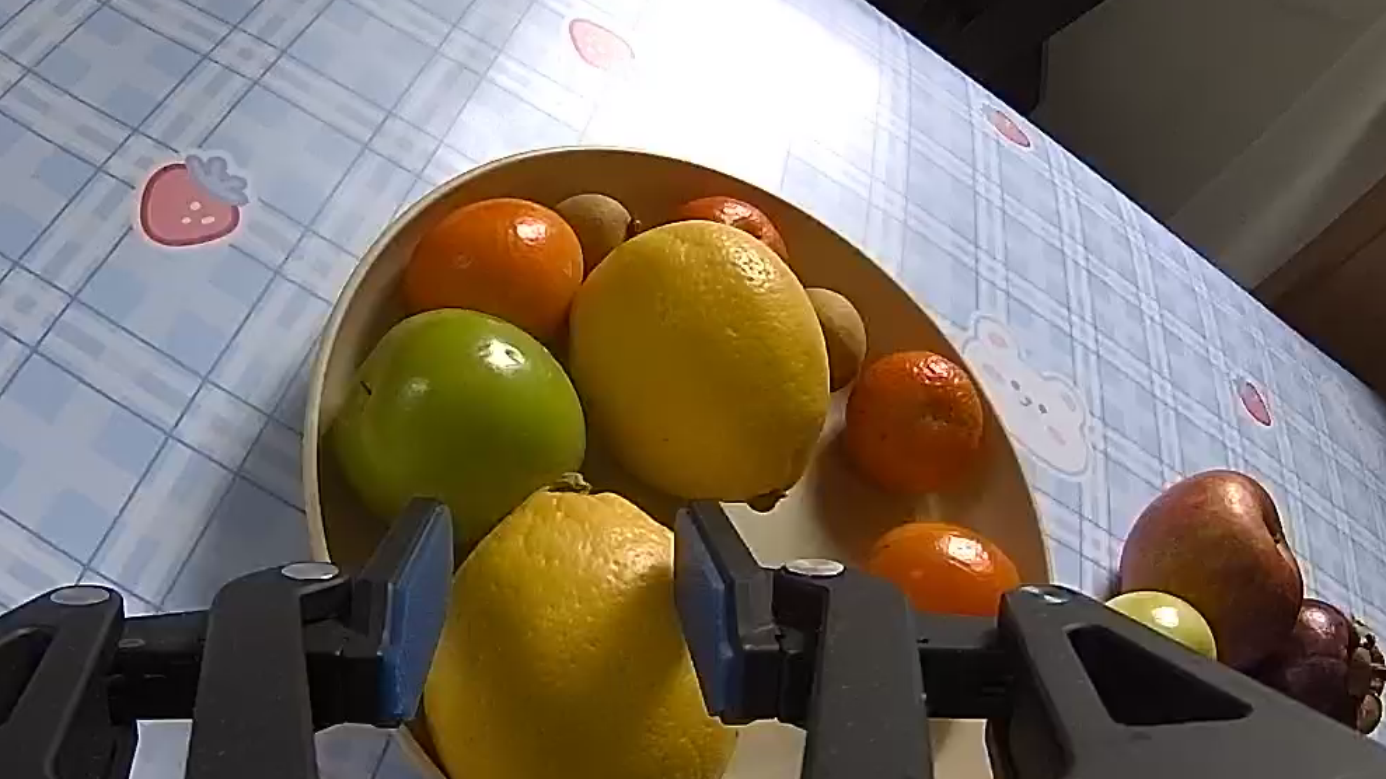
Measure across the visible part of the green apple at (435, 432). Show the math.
Actual size ≈ 4.5 cm
Edges: (354, 489), (551, 353)
Size in pixels = sqrt((551 - 354)^2 + (489 - 353)^2) = 239 px
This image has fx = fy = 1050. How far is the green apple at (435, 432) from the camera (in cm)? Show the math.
Distance from the camera = focal length * actual size / size in pixels = 1050 * 4.5 / 239 = 19.8 cm
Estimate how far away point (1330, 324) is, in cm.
60.1
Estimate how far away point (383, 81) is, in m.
0.29
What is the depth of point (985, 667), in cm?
9.0
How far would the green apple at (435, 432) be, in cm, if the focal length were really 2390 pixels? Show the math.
Distance from the camera = focal length * actual size / size in pixels = 2390 * 4.5 / 239 = 45.0 cm
